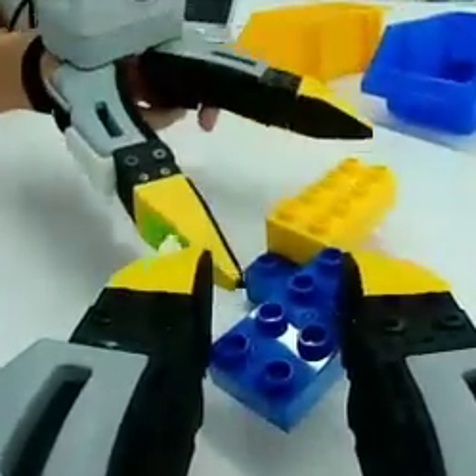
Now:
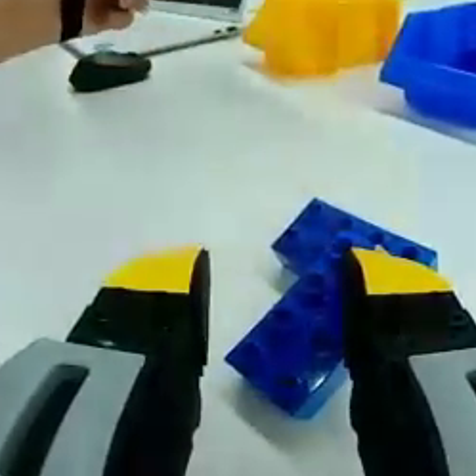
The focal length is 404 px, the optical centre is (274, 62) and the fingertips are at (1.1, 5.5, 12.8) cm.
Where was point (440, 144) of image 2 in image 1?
[422, 150]
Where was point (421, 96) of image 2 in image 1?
[402, 105]
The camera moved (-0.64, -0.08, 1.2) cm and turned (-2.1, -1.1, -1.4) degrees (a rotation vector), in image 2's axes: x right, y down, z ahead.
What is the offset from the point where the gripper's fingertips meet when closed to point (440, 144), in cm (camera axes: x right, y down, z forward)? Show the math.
Same point in image 1: (422, 150)
Lens distortion: too large to triangulate
Estimated depth ≈ 27.4 cm
Right of the camera ≈ 12.2 cm
Down from the camera ≈ 6.0 cm
Offset = (right, down, depth) - fingertips = (12.2, 6.0, 27.4) - (1.1, 5.5, 12.8) = (11.1, 0.5, 14.6) cm
Between the fingers? no
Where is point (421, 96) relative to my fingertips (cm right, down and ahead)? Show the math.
Same point in image 1: (402, 105)
Lens distortion: too large to triangulate
Estimated depth ≈ 32.0 cm
Right of the camera ≈ 12.2 cm
Down from the camera ≈ 2.9 cm
Offset = (right, down, depth) - fingertips = (12.2, 2.9, 32.0) - (1.1, 5.5, 12.8) = (11.1, -2.6, 19.2) cm
Between the fingers? no
